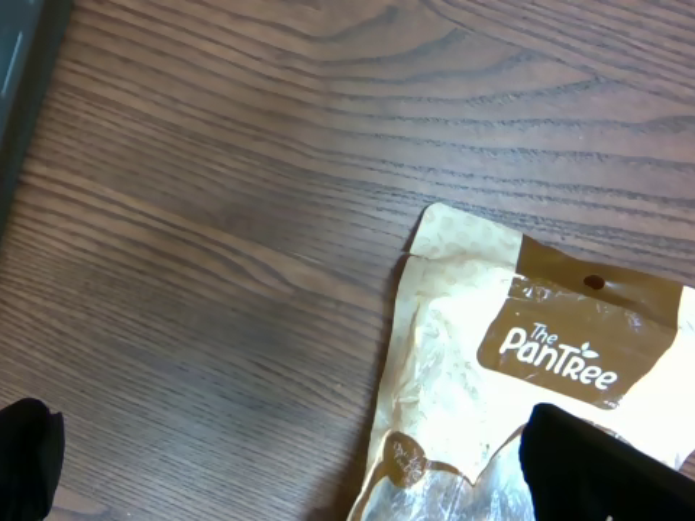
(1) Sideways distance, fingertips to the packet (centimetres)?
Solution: 10.8 cm right
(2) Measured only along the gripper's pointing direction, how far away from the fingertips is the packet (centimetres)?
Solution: 9.7 cm
